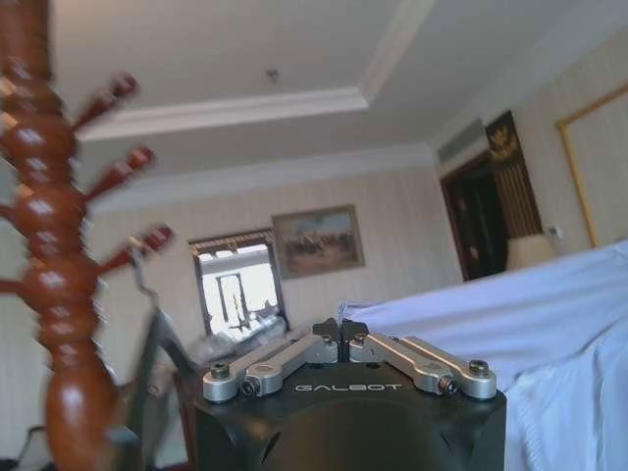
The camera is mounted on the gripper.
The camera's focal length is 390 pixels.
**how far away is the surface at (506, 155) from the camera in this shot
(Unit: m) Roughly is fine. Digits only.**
2.96

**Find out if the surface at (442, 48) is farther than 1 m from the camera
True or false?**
True.

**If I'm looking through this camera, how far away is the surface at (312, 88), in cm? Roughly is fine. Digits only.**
274

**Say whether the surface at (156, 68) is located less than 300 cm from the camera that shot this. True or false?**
True.

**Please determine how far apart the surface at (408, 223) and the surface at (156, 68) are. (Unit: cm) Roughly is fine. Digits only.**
265

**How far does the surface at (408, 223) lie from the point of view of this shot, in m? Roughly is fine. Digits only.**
3.90

